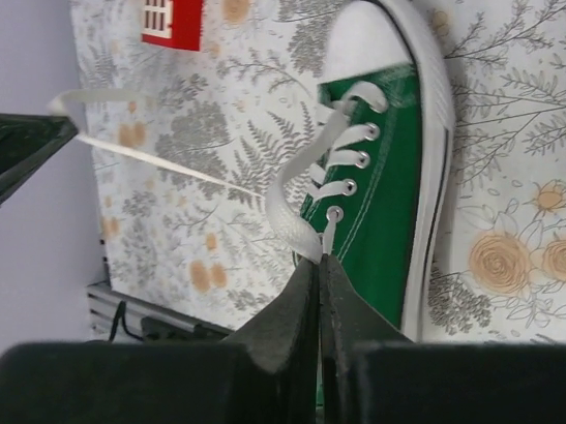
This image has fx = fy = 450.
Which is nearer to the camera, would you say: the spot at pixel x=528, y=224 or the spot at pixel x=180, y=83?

the spot at pixel x=528, y=224

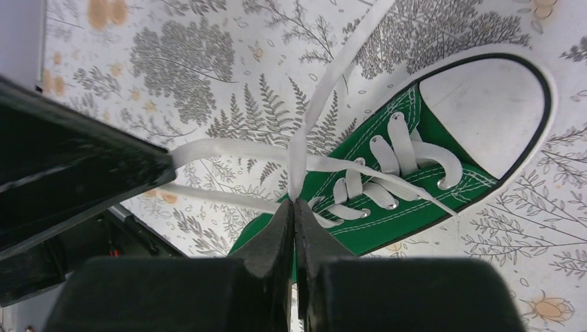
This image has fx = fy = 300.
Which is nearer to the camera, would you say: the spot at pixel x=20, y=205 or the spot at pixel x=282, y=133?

the spot at pixel x=20, y=205

